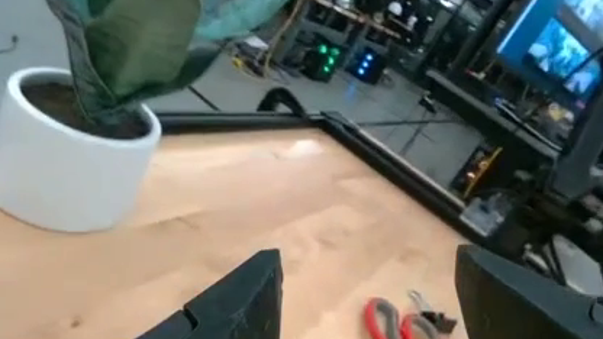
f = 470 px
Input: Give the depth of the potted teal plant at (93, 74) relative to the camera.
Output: 281 mm.
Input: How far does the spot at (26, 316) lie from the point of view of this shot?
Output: 243 mm.
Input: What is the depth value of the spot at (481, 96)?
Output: 1342 mm.
